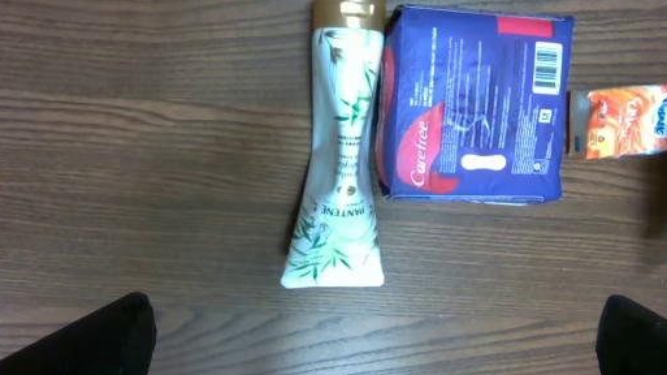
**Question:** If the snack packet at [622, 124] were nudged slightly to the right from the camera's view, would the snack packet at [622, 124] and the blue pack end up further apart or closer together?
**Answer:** further apart

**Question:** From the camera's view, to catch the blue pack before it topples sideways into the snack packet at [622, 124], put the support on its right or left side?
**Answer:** right

